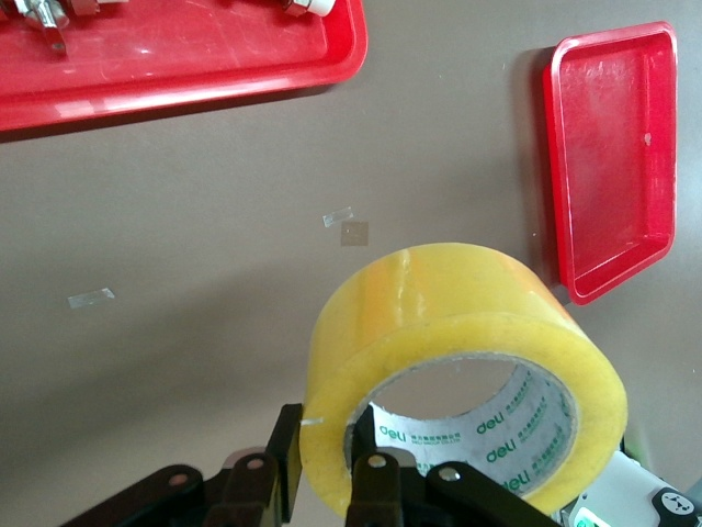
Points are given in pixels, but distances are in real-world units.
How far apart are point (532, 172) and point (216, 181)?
392 mm

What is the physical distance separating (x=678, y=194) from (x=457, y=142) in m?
0.52

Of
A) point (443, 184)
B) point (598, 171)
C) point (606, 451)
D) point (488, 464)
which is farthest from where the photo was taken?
point (598, 171)

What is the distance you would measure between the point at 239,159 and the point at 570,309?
1.719 ft

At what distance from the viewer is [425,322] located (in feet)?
0.39

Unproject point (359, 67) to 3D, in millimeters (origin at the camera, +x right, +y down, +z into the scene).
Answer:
(4, -174, 367)

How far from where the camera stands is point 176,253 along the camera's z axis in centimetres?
34.2

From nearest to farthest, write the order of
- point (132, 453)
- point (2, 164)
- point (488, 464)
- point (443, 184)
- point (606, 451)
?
point (606, 451)
point (488, 464)
point (2, 164)
point (132, 453)
point (443, 184)

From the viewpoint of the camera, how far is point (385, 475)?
0.11 meters

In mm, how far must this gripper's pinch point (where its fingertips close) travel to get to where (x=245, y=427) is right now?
264

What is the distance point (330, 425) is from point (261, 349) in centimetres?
27.0

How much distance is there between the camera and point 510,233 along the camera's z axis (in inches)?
21.04

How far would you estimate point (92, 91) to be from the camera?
0.29m

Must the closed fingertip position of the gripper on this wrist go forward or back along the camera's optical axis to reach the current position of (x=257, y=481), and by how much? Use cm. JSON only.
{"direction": "back", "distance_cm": 5.4}

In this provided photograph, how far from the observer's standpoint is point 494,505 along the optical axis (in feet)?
0.32

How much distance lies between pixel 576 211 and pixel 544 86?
0.605ft

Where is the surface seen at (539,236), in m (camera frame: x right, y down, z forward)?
(0.246, -0.042, 0.564)

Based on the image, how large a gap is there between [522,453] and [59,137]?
0.34 metres

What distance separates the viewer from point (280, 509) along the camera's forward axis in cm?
12.4

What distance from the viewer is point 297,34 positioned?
0.36 m

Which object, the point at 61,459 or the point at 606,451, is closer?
the point at 606,451

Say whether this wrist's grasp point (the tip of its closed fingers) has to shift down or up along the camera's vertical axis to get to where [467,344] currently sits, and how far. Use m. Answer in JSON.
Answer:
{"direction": "up", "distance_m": 0.040}

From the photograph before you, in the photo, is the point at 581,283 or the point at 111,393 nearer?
the point at 111,393

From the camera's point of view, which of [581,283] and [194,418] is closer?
[194,418]

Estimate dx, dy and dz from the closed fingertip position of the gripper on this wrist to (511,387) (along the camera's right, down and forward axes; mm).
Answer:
(79, -10, 21)

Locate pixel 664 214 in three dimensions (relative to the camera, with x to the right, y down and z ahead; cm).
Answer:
(50.8, -8.8, 69.1)

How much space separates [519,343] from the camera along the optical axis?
0.12m
